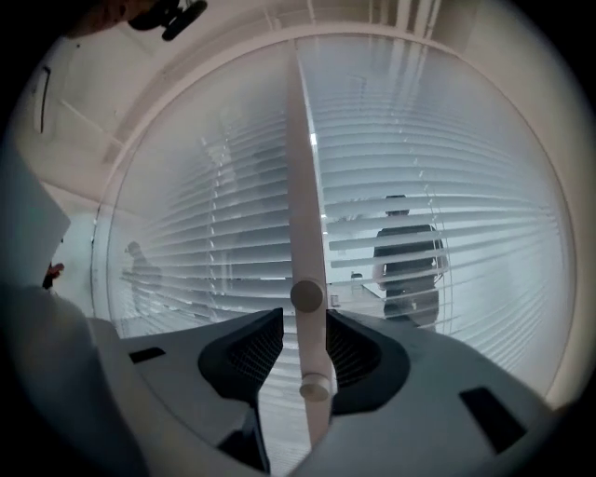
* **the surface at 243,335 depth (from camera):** 5.8 centimeters.
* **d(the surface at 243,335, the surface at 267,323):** 2.3 centimeters.
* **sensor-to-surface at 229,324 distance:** 6.3 centimeters.
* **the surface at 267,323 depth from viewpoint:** 7.9 centimeters.
